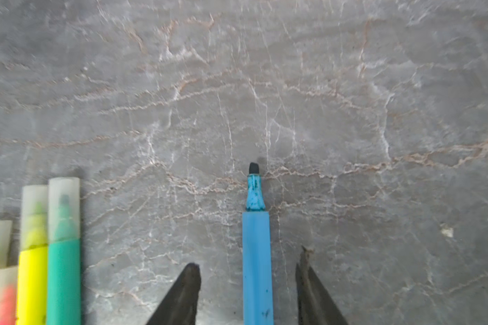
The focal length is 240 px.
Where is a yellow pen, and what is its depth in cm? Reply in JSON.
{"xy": [33, 258], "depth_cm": 13.6}
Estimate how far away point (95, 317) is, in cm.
13.6
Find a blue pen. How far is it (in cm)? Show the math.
Pixel: (258, 292)
Endpoints: (242, 261), (271, 260)
Size in pixels = √((271 − 242)² + (261 − 260)²) = 29 px
Real size ≈ 1.4 cm
Distance = focal length × real size ÷ size in pixels = 240 × 1.4 ÷ 29 = 11.6 cm
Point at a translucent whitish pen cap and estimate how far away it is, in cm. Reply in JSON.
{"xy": [63, 186], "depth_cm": 14.6}
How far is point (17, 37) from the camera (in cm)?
19.0
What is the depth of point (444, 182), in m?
0.132
